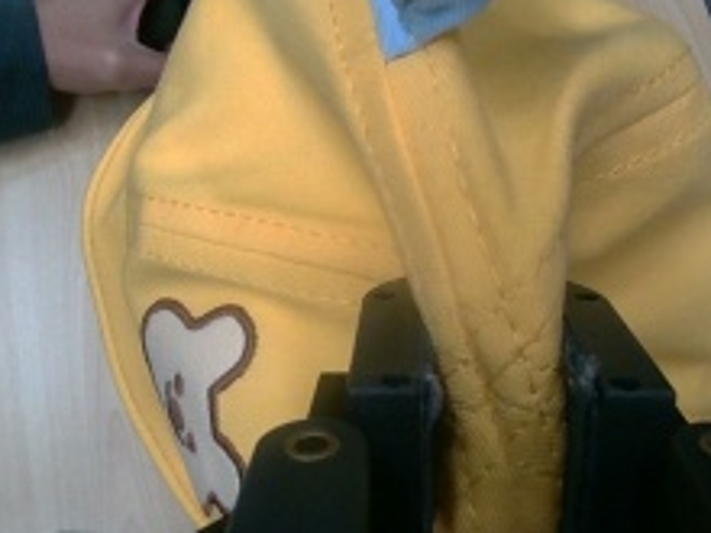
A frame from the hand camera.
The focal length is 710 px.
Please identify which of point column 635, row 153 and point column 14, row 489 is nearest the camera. point column 635, row 153
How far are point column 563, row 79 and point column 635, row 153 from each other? roughly 3.3 centimetres
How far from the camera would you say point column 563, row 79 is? roughly 10.7 centimetres
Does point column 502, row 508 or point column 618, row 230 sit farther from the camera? point column 618, row 230
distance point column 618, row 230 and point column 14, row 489 roughly 36.3 centimetres
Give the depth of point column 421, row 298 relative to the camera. roughly 8.8 centimetres
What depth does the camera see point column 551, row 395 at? roughly 8.5 centimetres
